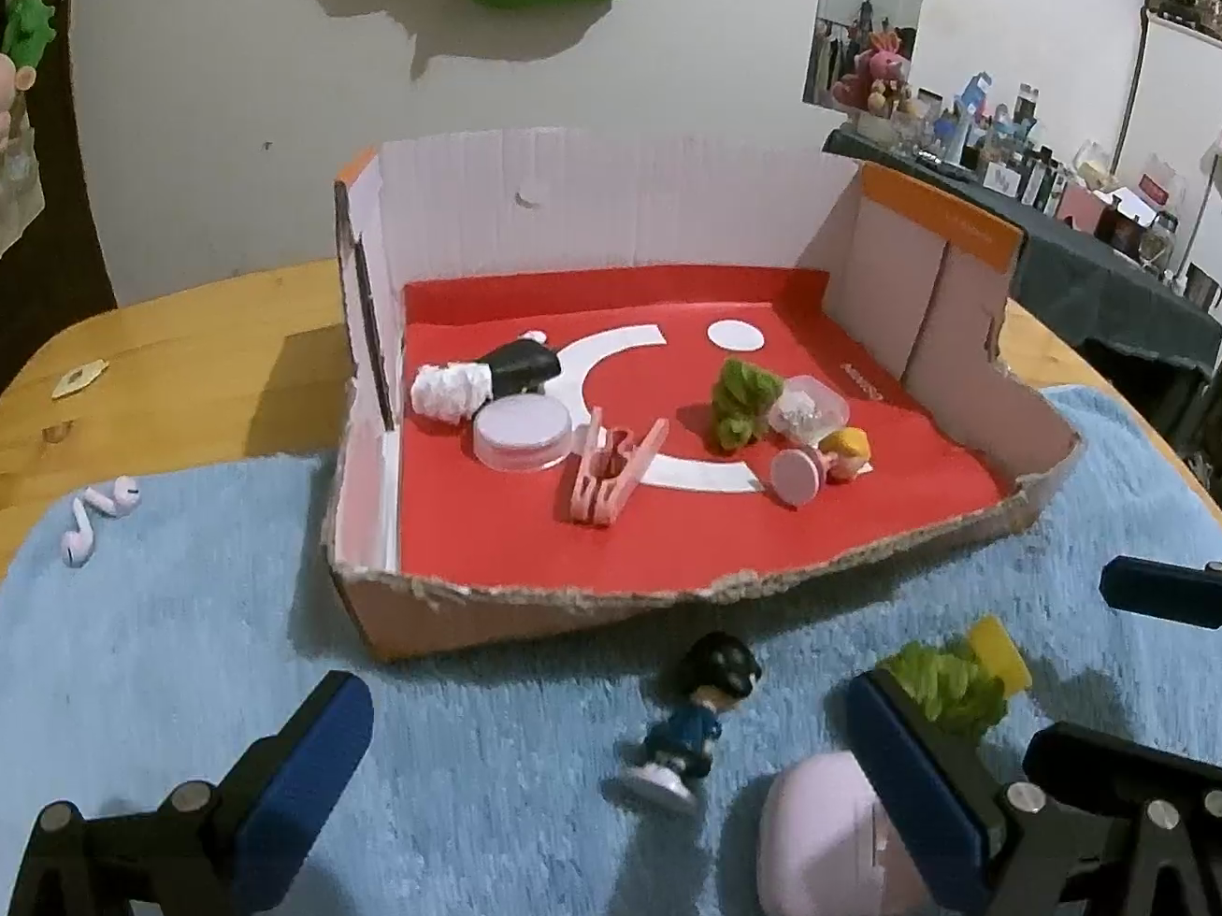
The gripper is over the green toy and must go to the round lid. Which way across the image should it move, right or left?
Left.
Does the pink egg-shaped case at (831, 854) appear somewhere other than left of the photo's centre?
Yes.
Which border of the frame, right or left, lies nearest the pink egg-shaped case at (831, 854)?
Right.
